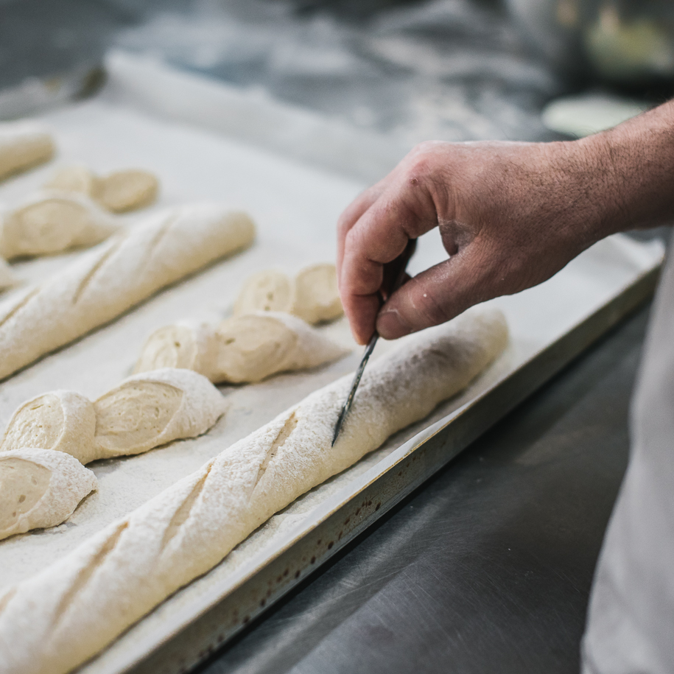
Operator: Along the viewing direction, how far away is the dark blade seen at (386, 291) (millimetres)? No need to be exact.
Robot: 519
